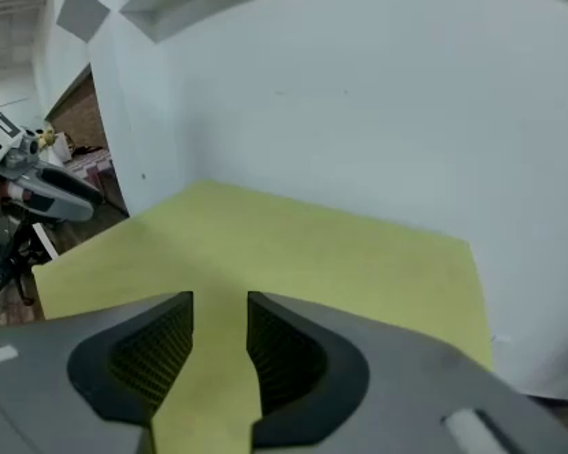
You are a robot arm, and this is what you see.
**Question:** Is point (208, 88) at less than 0.3 m from the camera?
A: No B: Yes
**Answer:** A

**Question:** How far away does point (223, 59) sit from the point where this was shot?
A: 0.513 m B: 0.246 m
**Answer:** A

**Question:** what depth is point (177, 151) at
A: 0.837 m B: 0.411 m
**Answer:** A

**Question:** Which is closest to the camera between point (411, 168) and point (160, 274)?
A: point (411, 168) B: point (160, 274)
**Answer:** B

**Question:** i need the depth for point (60, 241)
A: 1.309 m B: 2.608 m C: 0.657 m
**Answer:** A

**Question:** Please tell me the depth of point (234, 90) as seen from the camera.
A: 0.565 m B: 0.265 m C: 0.124 m D: 1.203 m
**Answer:** A

**Question:** Give me the direct distance from point (234, 90) to point (411, 168).
A: 1.557 m B: 0.334 m C: 0.558 m D: 0.933 m
**Answer:** C

